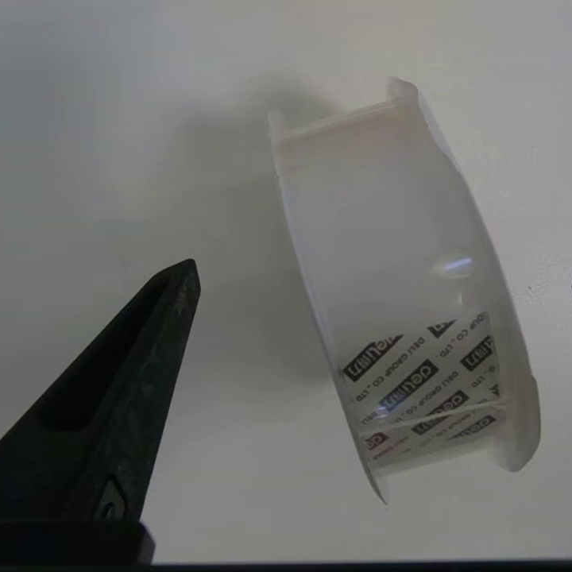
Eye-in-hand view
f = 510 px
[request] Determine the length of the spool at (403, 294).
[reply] Roughly 80 millimeters at its longest.
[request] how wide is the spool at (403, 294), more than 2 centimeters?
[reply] yes
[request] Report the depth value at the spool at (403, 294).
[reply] About 99 millimeters from the camera.
